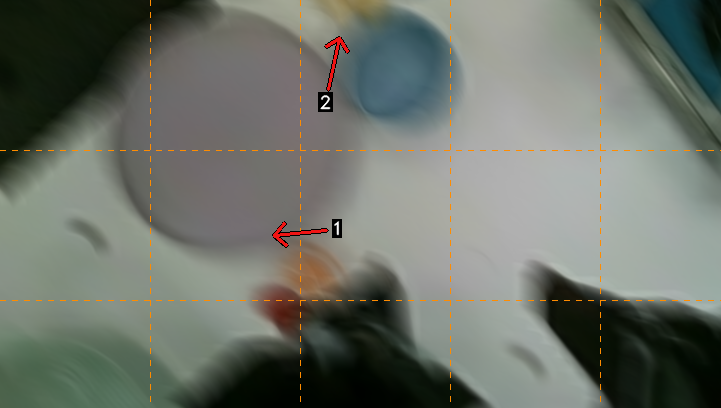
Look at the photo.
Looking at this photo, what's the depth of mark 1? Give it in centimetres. Looking through the camera, mark 1 is about 51.8 centimetres away.
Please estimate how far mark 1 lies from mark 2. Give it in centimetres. The Euclidean distance from mark 1 to mark 2 measures 20.8 centimetres.
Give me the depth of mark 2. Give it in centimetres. The estimated depth of mark 2 from the camera is 52.7 centimetres.
